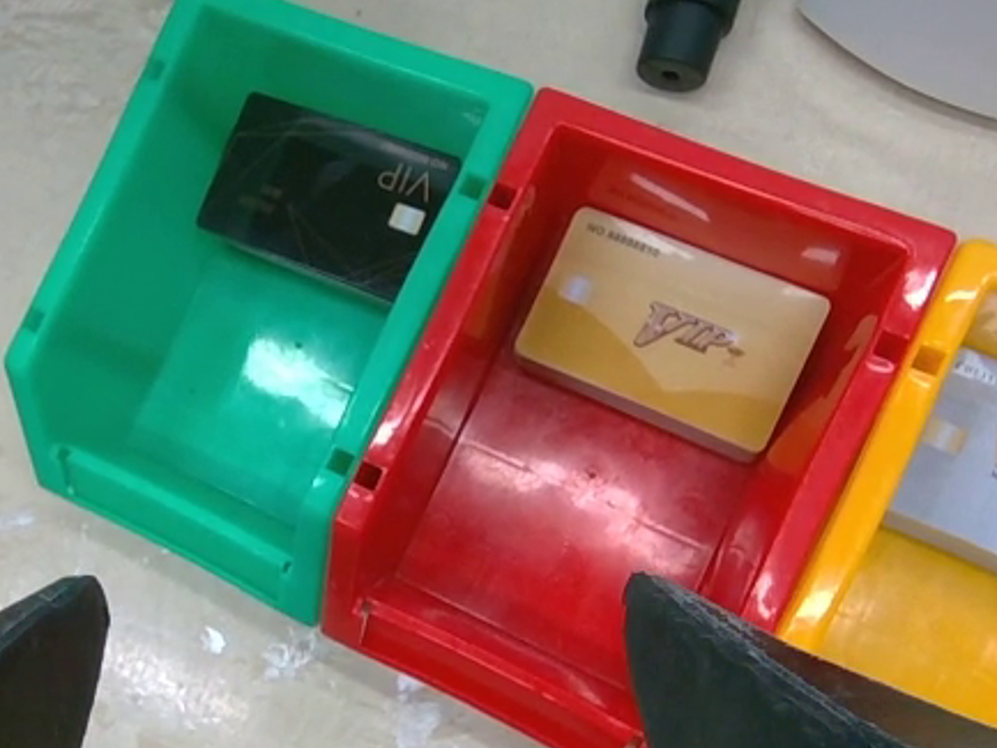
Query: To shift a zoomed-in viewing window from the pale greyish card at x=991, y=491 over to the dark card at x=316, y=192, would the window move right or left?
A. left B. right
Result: A
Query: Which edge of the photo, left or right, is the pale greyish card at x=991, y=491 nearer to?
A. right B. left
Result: A
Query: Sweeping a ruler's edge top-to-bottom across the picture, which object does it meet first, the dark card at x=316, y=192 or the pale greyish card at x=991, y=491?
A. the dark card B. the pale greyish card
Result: A
